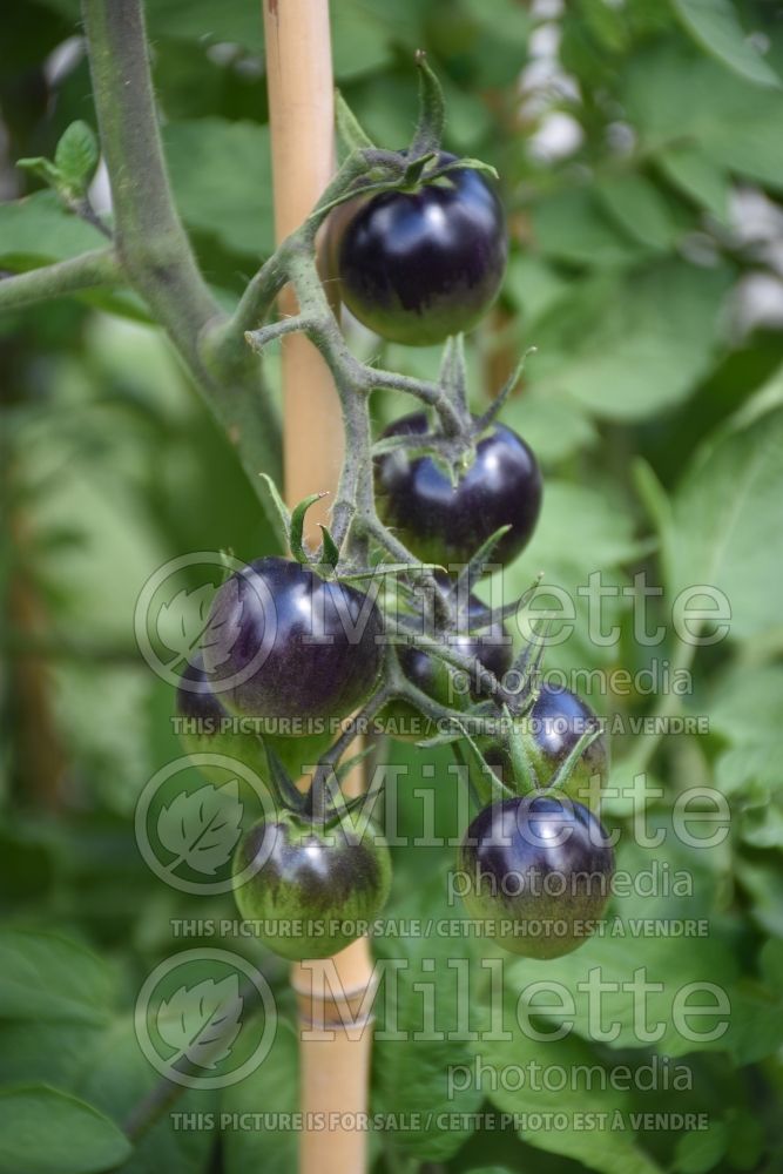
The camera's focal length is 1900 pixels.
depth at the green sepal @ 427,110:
33 cm
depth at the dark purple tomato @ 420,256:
33 cm
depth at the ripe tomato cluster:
32 cm
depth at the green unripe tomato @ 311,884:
32 cm
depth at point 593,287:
50 cm
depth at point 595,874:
32 cm
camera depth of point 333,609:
30 cm
